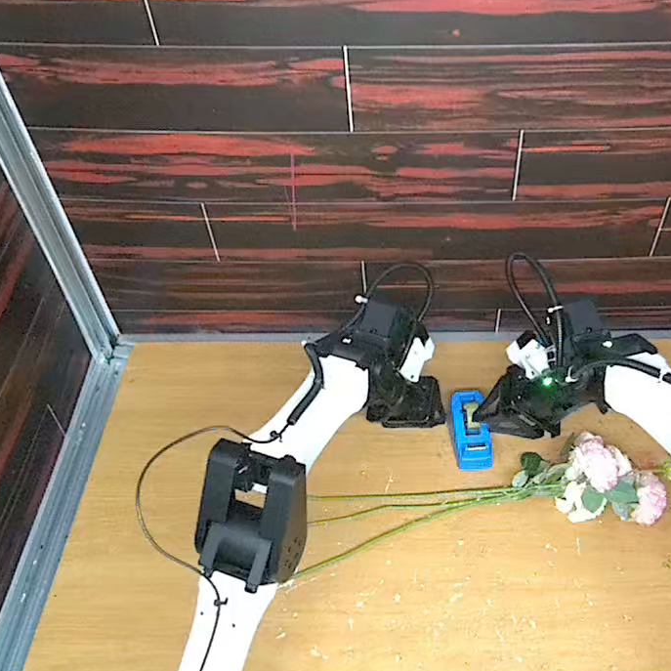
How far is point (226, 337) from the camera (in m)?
1.254
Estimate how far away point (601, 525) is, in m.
0.995
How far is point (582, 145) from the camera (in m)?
0.943
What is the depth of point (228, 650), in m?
0.665
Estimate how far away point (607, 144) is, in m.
0.959
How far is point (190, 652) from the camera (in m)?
0.670
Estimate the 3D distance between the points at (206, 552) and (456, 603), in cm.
36.9
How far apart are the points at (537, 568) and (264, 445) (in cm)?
45.0
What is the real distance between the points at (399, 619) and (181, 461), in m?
0.392
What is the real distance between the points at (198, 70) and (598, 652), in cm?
87.3
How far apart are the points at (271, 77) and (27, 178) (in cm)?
37.8
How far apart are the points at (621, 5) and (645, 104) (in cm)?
13.1
